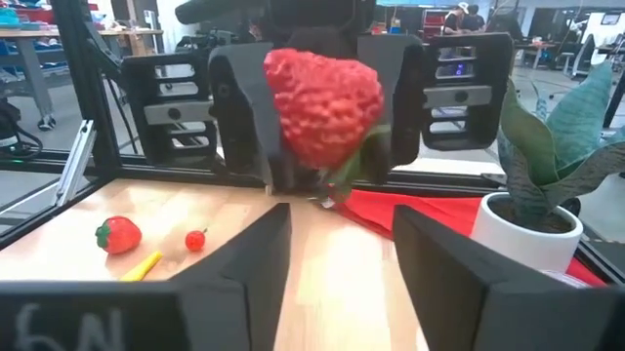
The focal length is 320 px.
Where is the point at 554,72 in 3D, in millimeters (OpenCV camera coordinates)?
(3429, -1408, 4404)

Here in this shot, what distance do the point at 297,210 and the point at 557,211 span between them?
33.1 centimetres

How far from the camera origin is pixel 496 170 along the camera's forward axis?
60.9 centimetres

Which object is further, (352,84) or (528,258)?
(528,258)

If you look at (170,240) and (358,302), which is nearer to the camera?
(358,302)

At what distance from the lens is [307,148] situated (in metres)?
0.087

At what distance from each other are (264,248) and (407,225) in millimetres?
44

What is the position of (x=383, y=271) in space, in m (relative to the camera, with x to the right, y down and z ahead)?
(0.085, 0.117, 0.371)

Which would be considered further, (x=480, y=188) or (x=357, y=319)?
(x=480, y=188)

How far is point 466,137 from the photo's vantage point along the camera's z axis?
0.558ft

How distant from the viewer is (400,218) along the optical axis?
9.8 cm

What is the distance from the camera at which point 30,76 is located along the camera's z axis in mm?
3053

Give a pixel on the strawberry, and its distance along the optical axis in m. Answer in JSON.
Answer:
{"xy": [322, 102], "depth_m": 0.083}

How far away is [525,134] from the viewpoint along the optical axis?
0.298m

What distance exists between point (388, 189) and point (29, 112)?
4047 millimetres

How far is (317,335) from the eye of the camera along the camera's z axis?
29.1cm

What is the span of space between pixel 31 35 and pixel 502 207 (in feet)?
13.292

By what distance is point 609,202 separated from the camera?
2.256 metres
